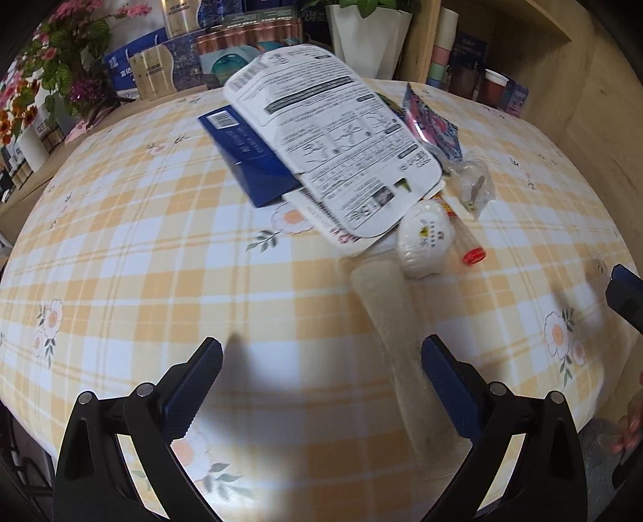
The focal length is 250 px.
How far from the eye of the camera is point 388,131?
164mm

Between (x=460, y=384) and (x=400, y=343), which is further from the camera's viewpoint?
(x=400, y=343)

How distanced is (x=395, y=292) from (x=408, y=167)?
0.303 ft

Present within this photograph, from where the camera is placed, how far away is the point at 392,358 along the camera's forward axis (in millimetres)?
120

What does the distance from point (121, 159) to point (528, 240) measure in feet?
1.581

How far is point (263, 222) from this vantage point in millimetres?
165

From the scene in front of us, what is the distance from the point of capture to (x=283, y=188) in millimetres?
161

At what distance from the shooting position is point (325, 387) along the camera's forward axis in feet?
0.368

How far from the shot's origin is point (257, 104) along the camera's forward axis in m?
0.137

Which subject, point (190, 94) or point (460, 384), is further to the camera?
point (190, 94)

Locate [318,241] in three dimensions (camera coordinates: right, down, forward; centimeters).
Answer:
(-0.1, -1.6, 15.8)

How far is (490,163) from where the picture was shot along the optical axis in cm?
22.8

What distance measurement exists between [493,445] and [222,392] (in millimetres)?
119

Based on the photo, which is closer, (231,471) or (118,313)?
(231,471)

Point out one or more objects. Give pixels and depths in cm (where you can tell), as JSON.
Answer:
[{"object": "checked tablecloth", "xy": [121, 249], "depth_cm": 15.3}, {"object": "pink snack bag", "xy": [432, 121], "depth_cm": 21.6}, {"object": "red-capped tube", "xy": [468, 245], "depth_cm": 15.6}, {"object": "long pale clear wrapper", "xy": [396, 321]}, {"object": "white shell-shaped wrapper", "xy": [425, 239], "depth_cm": 13.8}, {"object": "blue box", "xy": [249, 156], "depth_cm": 14.4}]

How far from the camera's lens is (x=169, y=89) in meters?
0.440

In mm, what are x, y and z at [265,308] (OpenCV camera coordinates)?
(-30, 23, 133)

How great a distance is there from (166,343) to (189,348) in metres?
0.017
